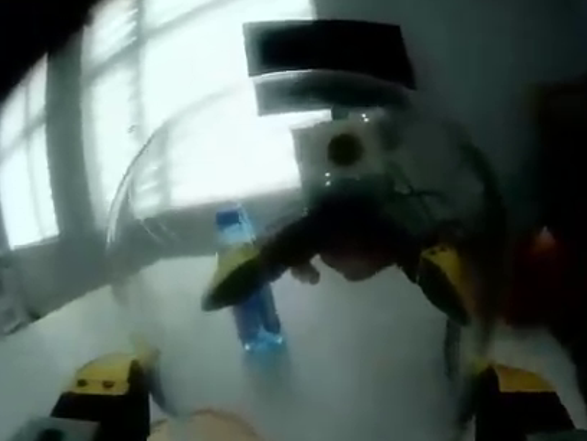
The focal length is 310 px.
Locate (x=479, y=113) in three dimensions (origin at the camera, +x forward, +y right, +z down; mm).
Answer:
(995, 730, -441)

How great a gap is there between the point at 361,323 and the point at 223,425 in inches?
11.29

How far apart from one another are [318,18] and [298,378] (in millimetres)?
1407

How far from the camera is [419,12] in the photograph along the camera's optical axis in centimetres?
98.8

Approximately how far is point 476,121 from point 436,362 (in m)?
1.042

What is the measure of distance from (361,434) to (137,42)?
210.4cm

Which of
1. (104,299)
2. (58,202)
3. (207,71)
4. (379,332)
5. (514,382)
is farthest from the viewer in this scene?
(58,202)

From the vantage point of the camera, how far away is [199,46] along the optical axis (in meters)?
1.393

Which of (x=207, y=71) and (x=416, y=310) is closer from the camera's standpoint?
(x=416, y=310)

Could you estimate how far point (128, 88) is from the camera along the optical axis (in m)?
1.556

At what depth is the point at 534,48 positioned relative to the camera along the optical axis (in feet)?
2.791

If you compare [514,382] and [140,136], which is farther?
[140,136]

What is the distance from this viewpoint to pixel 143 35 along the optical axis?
4.806 feet

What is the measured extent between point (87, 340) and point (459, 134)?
1385mm

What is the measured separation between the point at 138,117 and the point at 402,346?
1783 millimetres

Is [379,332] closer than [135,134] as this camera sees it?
Yes

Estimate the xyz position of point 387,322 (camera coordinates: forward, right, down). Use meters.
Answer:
(0.468, 0.155, 0.167)

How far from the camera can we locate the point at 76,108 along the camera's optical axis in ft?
5.606

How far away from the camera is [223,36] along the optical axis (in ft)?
4.419

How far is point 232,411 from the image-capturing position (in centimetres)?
31.8

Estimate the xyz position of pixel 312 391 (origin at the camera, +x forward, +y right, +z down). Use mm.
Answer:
(337, 21, 212)

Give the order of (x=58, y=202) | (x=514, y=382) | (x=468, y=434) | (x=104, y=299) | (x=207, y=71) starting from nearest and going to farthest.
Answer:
(x=514, y=382)
(x=468, y=434)
(x=104, y=299)
(x=207, y=71)
(x=58, y=202)

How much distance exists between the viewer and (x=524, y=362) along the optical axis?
0.258 metres
